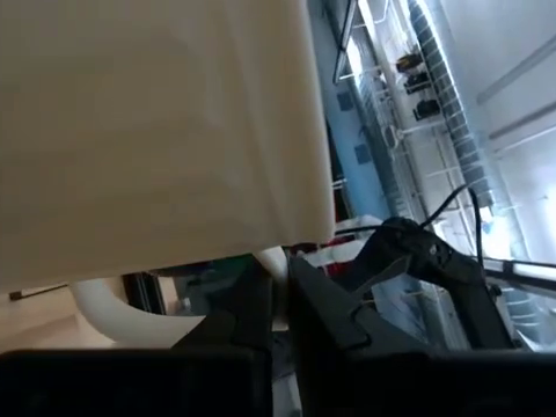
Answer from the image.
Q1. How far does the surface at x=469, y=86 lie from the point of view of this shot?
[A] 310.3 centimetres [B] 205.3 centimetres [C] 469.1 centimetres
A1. A

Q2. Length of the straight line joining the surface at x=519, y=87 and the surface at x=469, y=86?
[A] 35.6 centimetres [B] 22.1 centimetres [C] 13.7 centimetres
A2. A

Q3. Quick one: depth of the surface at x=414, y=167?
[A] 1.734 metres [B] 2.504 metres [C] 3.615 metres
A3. C

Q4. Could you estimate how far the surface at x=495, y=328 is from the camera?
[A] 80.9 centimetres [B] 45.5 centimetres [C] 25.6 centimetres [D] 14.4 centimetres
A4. B

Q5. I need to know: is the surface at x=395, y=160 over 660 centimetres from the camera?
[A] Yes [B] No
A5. B

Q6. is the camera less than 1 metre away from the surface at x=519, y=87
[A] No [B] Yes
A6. A

